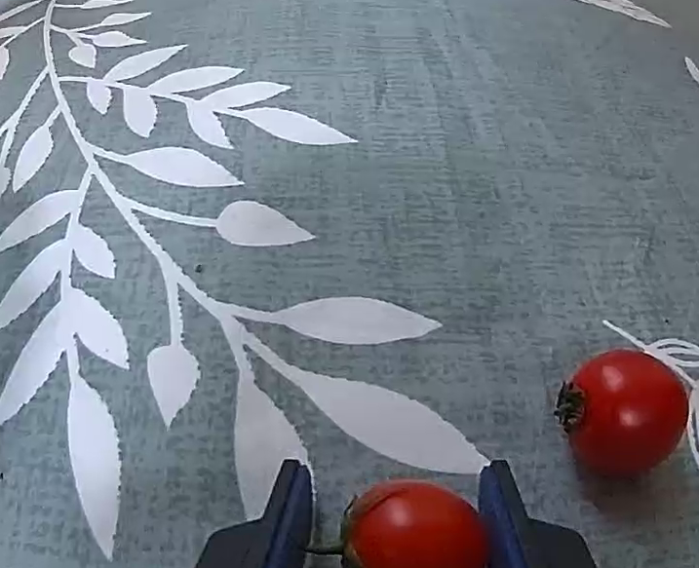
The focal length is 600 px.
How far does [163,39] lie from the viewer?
253 mm

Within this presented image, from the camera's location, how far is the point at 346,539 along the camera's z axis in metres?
0.11

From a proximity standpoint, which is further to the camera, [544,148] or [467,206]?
[544,148]

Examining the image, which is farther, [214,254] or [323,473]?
[214,254]

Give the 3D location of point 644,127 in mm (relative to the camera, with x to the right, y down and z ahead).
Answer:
(121, -67, 223)

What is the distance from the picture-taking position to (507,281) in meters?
0.17

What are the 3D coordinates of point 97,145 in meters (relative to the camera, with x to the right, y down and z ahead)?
(-0.093, -0.052, 0.204)

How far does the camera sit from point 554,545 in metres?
0.09

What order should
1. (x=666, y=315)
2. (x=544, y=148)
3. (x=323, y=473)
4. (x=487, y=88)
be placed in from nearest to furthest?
(x=323, y=473) < (x=666, y=315) < (x=544, y=148) < (x=487, y=88)

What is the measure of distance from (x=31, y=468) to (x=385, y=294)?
10.3cm

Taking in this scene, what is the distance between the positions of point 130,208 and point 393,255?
0.279ft

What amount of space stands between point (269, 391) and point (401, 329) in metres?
0.04

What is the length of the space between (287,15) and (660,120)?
0.18m

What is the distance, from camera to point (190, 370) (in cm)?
14.5

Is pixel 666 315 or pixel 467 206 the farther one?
pixel 467 206

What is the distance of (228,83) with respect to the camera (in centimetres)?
22.8

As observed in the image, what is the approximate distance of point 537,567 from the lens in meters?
0.08

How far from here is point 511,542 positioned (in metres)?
0.09

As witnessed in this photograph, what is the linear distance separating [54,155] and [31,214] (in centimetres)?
3.1

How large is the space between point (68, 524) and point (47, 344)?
0.173 feet

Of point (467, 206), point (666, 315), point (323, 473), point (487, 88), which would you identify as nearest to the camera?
point (323, 473)

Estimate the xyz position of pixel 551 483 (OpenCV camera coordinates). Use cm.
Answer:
(4.7, 4.6, 12.8)

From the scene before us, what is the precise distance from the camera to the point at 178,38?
25.3 cm
